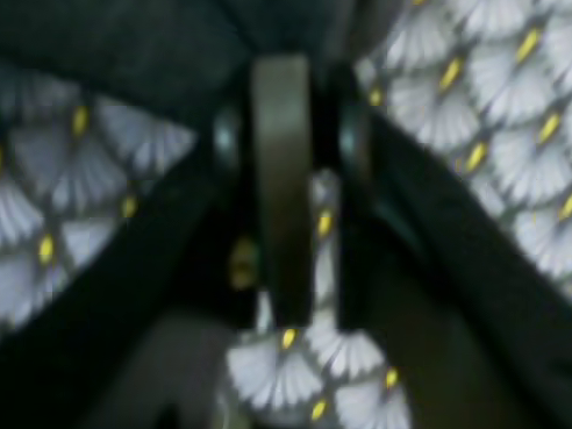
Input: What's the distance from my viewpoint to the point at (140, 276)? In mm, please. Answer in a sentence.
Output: The camera sees the point at (140, 276) at a depth of 73 mm.
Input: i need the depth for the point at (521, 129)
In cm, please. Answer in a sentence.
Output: The point at (521, 129) is at a depth of 20.2 cm.
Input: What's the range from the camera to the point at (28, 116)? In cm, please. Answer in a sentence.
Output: Seen from the camera, the point at (28, 116) lies at a depth of 18.0 cm.
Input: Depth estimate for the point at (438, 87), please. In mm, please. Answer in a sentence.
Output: The point at (438, 87) lies at roughly 194 mm from the camera.
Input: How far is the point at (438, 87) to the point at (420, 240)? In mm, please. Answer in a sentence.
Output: The real-world distance between the point at (438, 87) and the point at (420, 240) is approximately 128 mm.
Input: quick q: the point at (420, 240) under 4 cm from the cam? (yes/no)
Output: no
